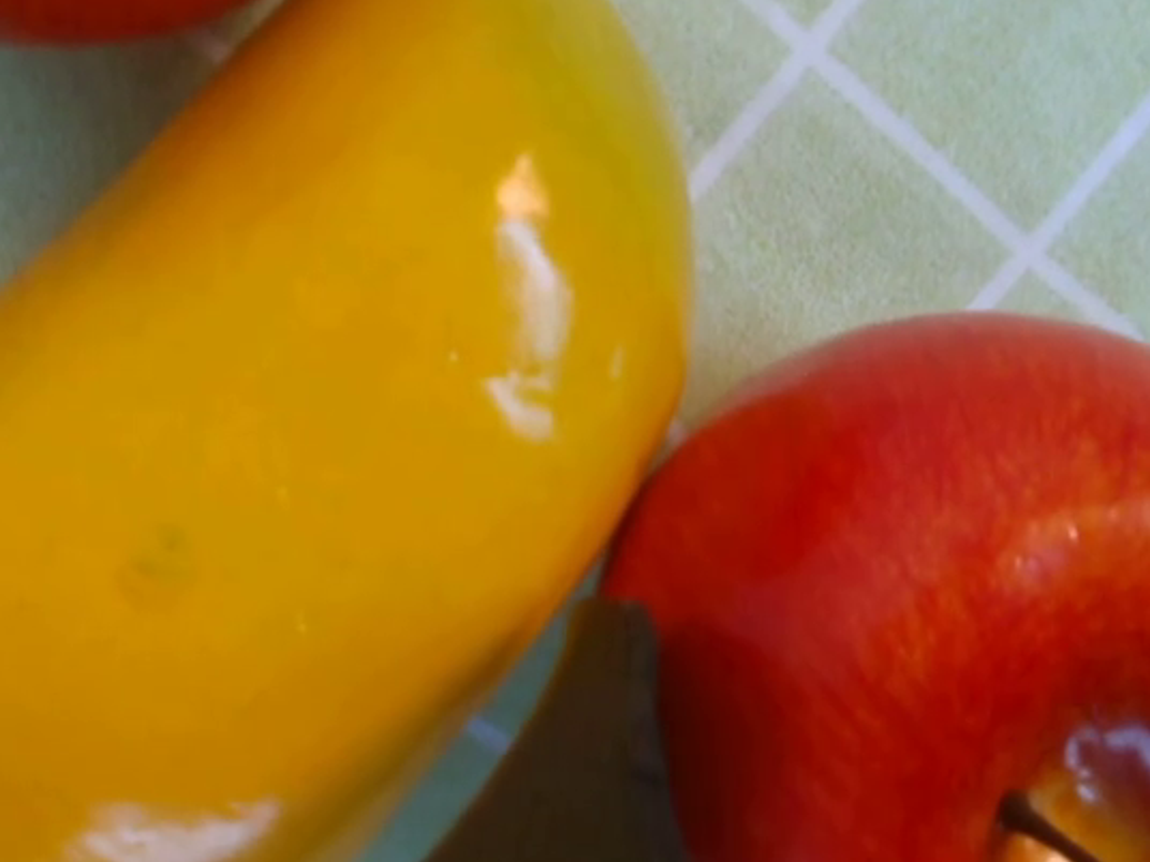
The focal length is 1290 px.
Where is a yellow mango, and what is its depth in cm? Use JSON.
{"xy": [269, 453], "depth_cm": 10.8}
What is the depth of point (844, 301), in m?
0.164
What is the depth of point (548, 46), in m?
0.119
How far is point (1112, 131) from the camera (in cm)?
16.2
